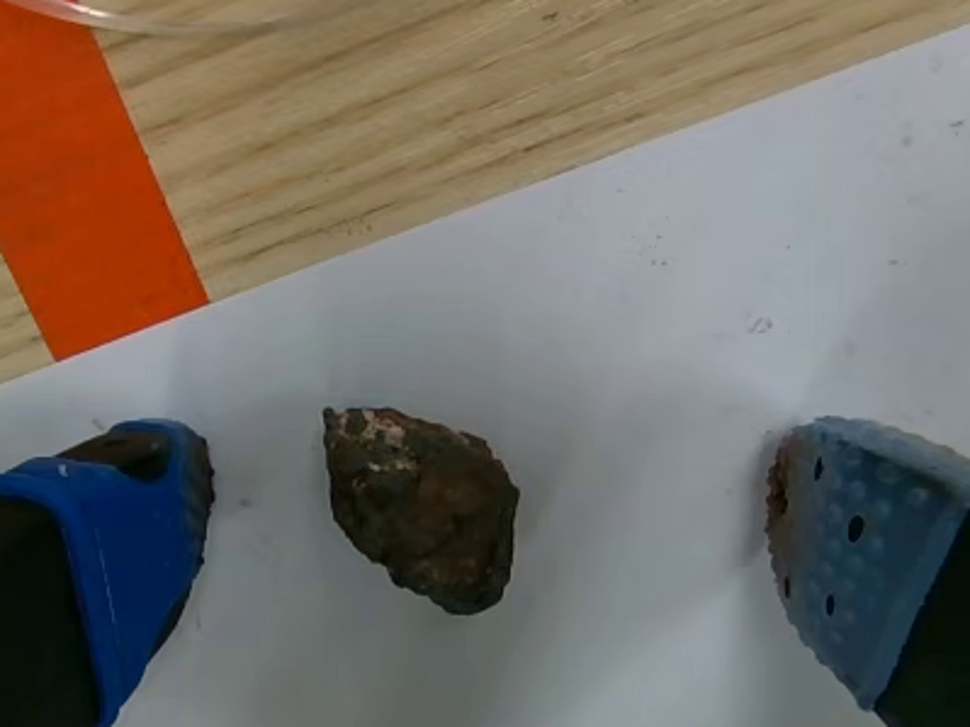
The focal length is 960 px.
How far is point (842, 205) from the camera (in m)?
0.108
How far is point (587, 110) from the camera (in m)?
0.104
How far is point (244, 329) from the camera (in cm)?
11.3
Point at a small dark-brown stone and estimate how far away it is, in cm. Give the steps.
Position in the image: (426, 499)
Edges: (334, 511), (514, 511)
Apparent size = 514 - 334 = 180 px
Actual size ~ 2.0 cm
Distance = focal length * actual size / apparent size = 960 * 2.0 / 180 = 10.7 cm
